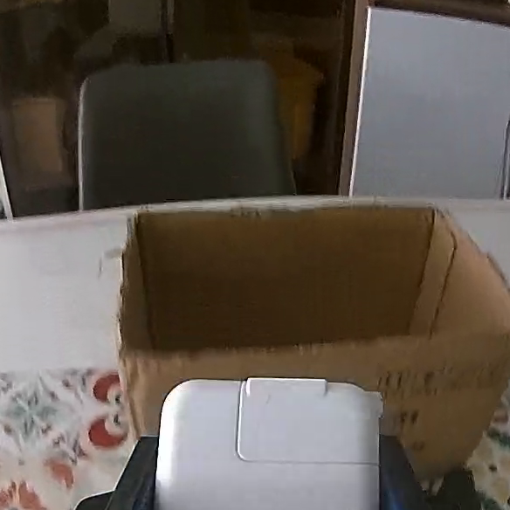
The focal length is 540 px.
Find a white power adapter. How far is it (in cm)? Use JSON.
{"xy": [265, 467], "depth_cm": 9.8}
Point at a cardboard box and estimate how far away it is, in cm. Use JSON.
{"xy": [376, 298], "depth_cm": 42.8}
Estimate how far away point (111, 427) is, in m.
0.412
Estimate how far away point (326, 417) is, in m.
0.102
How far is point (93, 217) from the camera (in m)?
0.673
